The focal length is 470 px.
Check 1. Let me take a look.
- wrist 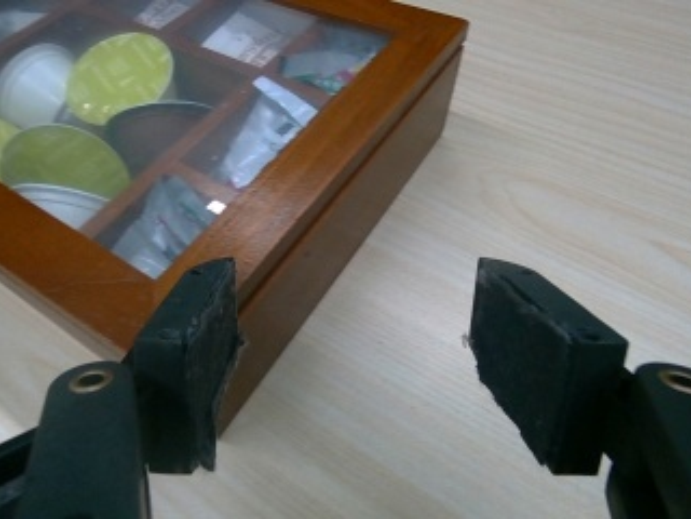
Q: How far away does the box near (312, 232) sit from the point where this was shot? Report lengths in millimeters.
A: 158 mm
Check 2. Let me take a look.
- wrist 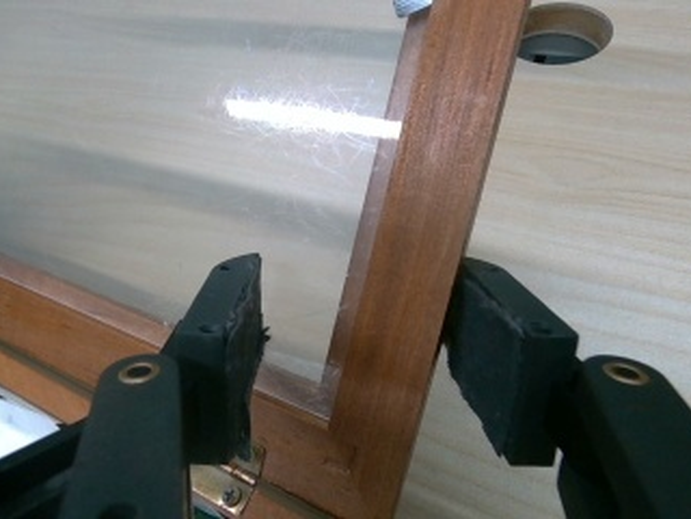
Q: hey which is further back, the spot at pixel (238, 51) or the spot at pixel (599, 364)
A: the spot at pixel (238, 51)
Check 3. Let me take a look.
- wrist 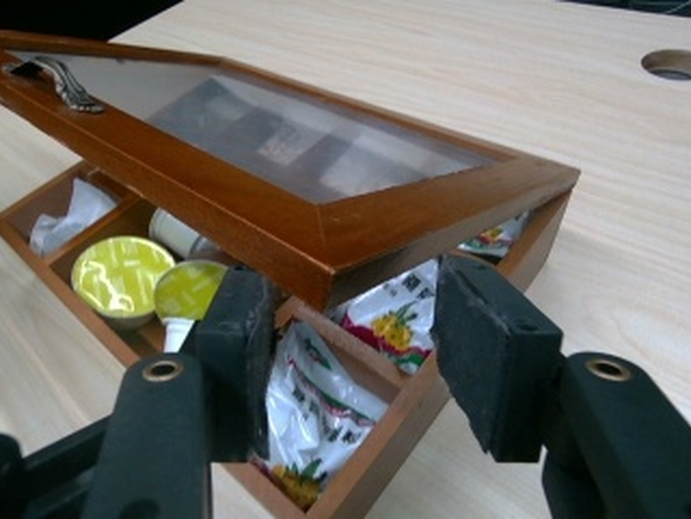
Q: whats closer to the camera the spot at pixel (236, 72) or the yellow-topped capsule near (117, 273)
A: the yellow-topped capsule near (117, 273)
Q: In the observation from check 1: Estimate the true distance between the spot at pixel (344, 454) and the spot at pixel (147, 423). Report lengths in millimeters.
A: 112 mm
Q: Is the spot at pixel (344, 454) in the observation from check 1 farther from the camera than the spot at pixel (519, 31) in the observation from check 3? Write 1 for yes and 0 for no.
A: 0
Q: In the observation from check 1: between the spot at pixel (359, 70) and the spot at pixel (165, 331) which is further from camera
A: the spot at pixel (359, 70)
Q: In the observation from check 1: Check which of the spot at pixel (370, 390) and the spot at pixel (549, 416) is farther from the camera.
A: the spot at pixel (370, 390)
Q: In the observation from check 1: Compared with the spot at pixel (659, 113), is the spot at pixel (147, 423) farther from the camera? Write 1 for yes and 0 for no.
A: 0
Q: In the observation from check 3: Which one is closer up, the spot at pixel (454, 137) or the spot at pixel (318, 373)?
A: the spot at pixel (318, 373)
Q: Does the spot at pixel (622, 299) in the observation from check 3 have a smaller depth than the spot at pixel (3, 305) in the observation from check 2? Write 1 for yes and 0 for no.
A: 0
